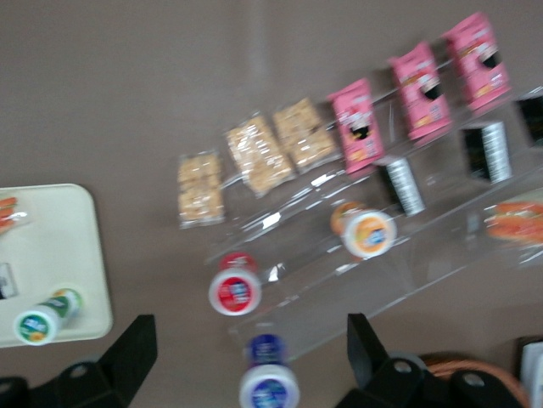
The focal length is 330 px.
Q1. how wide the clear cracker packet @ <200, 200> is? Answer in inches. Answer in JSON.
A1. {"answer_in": 2.4}

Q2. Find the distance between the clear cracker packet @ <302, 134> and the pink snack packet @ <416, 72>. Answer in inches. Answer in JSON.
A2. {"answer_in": 7.1}

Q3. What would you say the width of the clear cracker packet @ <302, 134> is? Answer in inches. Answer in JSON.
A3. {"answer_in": 2.8}

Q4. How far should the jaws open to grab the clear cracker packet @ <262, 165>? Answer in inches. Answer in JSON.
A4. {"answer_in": 2.8}

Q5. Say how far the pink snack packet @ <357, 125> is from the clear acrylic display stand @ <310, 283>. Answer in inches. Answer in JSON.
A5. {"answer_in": 10.8}

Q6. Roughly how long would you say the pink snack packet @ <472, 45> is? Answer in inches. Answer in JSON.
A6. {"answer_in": 4.7}

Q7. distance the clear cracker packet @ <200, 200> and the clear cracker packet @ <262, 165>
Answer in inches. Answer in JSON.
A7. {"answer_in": 4.1}

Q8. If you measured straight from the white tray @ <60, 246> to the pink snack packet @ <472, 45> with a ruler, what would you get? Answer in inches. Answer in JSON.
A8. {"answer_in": 27.5}

